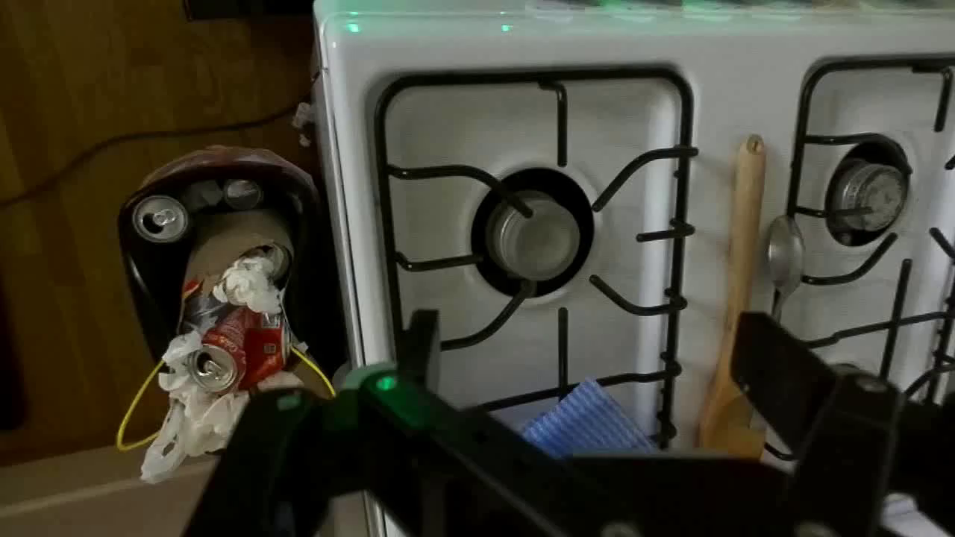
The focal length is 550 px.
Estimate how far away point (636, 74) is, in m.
0.388
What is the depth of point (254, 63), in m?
1.065
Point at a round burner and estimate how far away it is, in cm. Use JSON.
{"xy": [535, 248], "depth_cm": 40.1}
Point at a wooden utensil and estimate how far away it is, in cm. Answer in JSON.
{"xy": [727, 437], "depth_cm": 49.0}
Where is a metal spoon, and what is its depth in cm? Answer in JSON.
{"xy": [784, 250], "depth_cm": 45.2}
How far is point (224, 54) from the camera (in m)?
1.048
